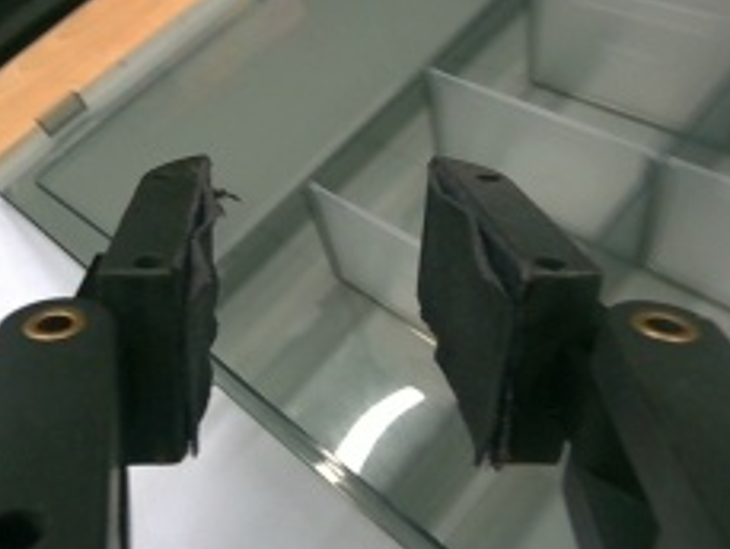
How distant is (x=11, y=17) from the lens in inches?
64.16

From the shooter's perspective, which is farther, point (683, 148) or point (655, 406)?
point (683, 148)

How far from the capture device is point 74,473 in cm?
5.3

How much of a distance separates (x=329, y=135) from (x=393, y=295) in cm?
7.6

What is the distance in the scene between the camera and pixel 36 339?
0.07m

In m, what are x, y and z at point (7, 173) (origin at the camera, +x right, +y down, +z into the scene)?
(-0.139, -0.039, 0.251)

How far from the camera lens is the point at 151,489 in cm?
17.7

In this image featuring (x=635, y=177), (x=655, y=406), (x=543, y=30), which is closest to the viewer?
(x=655, y=406)

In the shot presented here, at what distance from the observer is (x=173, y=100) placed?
26.3 cm

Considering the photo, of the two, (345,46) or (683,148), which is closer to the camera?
(683,148)

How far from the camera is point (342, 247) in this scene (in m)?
0.18

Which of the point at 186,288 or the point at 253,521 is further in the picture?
the point at 253,521

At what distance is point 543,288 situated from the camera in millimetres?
82

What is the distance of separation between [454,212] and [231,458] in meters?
0.11

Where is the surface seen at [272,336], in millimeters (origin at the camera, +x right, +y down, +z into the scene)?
(-27, 18, 196)

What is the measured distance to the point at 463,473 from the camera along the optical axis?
16.7 cm

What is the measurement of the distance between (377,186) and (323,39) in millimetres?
103

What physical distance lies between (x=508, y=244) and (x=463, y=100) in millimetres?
109

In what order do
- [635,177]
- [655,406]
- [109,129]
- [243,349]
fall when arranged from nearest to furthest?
[655,406], [635,177], [243,349], [109,129]

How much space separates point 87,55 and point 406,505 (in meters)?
0.28

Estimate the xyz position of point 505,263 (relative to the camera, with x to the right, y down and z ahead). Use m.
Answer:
(0.017, -0.001, 0.087)

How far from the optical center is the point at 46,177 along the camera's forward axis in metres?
0.25
